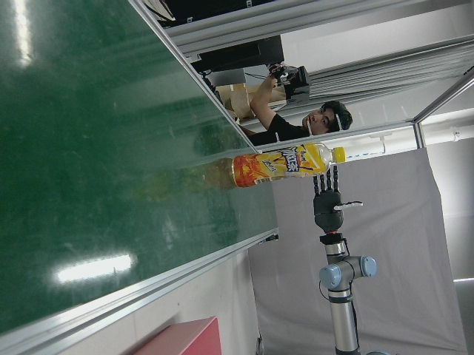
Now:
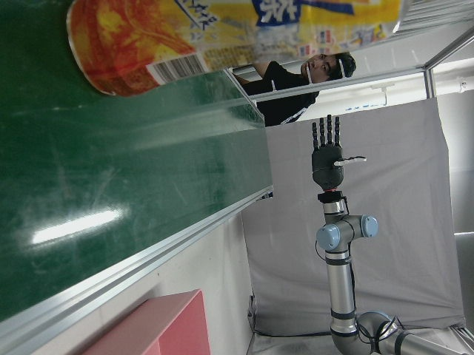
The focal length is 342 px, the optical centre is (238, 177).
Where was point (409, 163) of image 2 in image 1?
[405, 207]
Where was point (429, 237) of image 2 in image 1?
[428, 278]
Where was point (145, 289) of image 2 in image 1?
[168, 315]
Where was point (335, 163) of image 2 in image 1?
[334, 208]
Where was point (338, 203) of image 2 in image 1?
[338, 245]
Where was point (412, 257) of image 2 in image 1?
[414, 298]
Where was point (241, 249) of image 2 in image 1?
[249, 290]
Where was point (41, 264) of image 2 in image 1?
[151, 254]
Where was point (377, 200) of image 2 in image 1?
[377, 242]
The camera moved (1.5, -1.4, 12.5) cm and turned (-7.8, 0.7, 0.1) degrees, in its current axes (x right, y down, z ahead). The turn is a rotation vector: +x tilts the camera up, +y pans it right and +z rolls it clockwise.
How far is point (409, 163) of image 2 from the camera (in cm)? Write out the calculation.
Same point in image 1: (405, 207)
Lens distortion: small
With the camera's turn undone = (405, 207) rotated by (7.8, -0.7, -0.1) degrees = (399, 160)
Disparity in x = 399 - 409 = -10 px
Pixels from centre = 399 - 238 = 161 px
Depth = (focal length × move right - pixels from centre × move ahead) / disparity = (342 × 1.5 - 161 × 12.5) / (-10) = (513 - 2012.5) / (-10) = -1499.5 / (-10) = 149.9 cm
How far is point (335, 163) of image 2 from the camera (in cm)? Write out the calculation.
Same point in image 1: (334, 208)
Lens distortion: small
With the camera's turn undone = (334, 208) rotated by (7.8, -0.7, -0.1) degrees = (329, 161)
Disparity in x = 329 - 335 = -6 px, too small to triangulate
Depth ≈ 120.3 cm
